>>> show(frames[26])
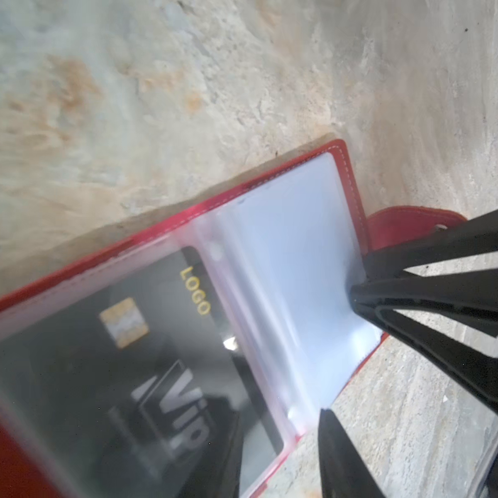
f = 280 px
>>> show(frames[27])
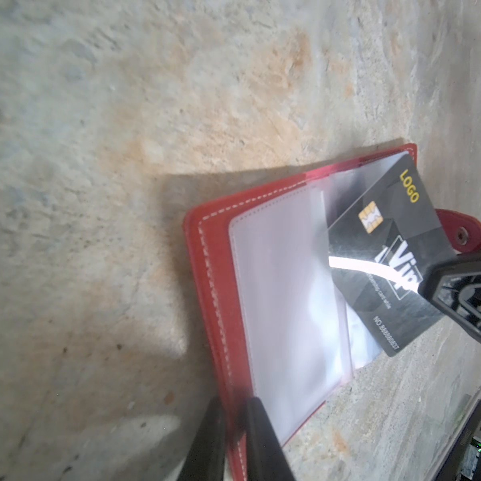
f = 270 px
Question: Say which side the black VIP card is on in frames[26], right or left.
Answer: Left

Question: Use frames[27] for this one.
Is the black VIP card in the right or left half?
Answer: Right

